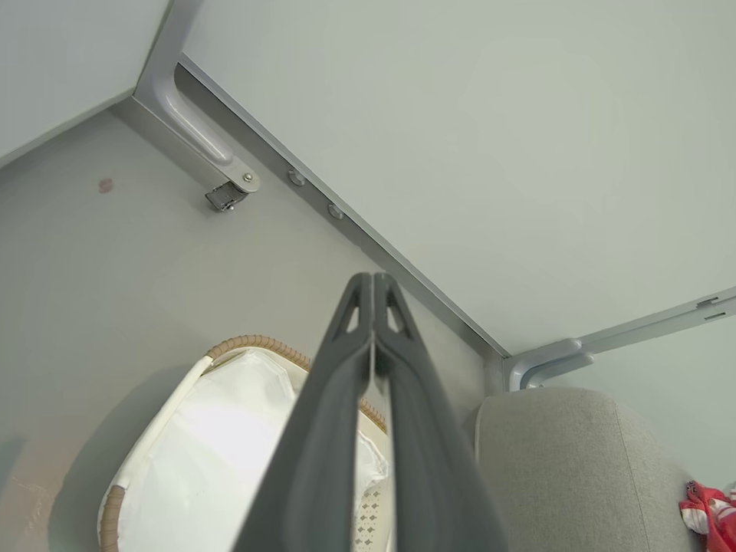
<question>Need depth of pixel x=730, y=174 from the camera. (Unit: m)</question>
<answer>~0.525 m.</answer>
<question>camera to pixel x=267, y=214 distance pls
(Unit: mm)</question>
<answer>~666 mm.</answer>
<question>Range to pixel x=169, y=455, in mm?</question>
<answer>~358 mm.</answer>
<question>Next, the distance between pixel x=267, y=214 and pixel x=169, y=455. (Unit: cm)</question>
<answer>~42.1 cm.</answer>
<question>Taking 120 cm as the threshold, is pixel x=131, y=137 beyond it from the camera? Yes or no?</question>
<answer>No.</answer>
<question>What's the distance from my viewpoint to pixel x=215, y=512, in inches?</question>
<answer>~14.7 in.</answer>
